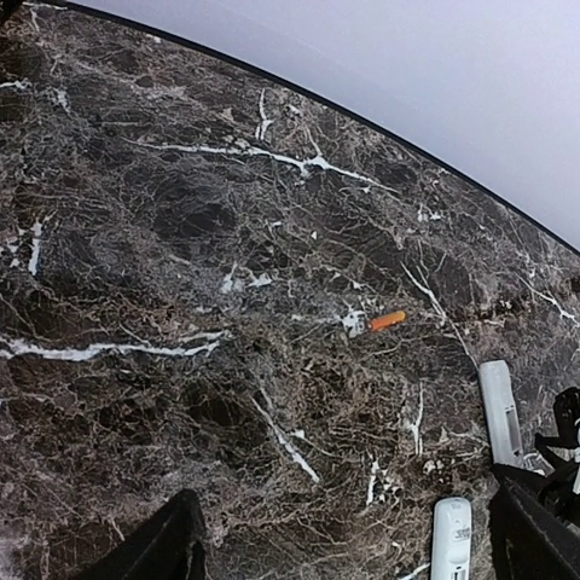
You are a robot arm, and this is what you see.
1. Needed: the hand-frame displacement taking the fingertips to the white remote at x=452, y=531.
Right by 103 millimeters, then down by 253 millimeters, then forward by 152 millimeters
